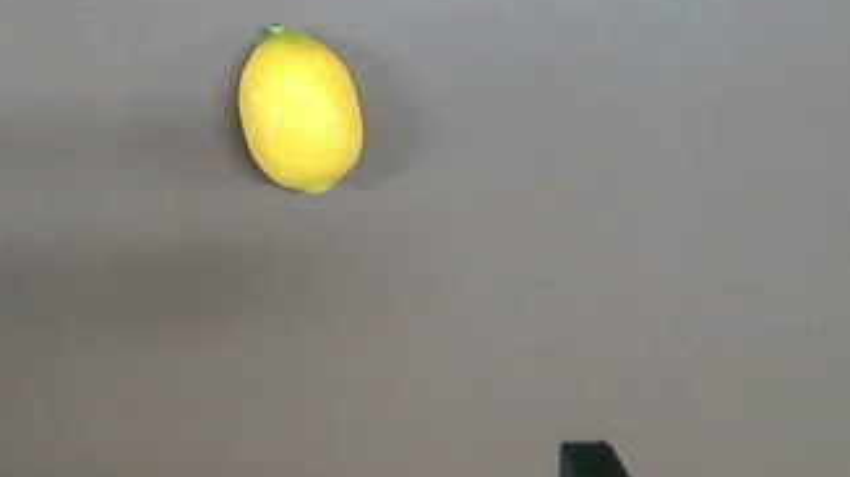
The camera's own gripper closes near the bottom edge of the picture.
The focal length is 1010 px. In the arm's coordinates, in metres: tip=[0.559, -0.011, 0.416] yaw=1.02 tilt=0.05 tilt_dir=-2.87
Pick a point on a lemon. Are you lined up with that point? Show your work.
Lemon: at (303, 113)
Where the gripper would land: (332, 147)
Offset right in the image ~ -0.015 m
Offset up in the image ~ 0.018 m
Image right, in the arm's axes = (cos(yaw), sin(yaw)) = (cos(1.02), sin(1.02)) = (0.523, 0.852)
Image up, in the arm's axes = (-sin(yaw), cos(yaw)) = (-0.852, 0.523)
Move = offset right * image right + offset up * image up = -0.015 * (0.523, 0.852) + 0.018 * (-0.852, 0.523) = (-0.023, -0.003) m
Target = tip + move = (0.559, -0.011) + (-0.023, -0.003) = (0.536, -0.014) m
Distance to move = sqrt((-0.023)**2 + (-0.003)**2) = 0.023 m
Lined up (within 0.02 m)? 0.023 >= 0.02, so no
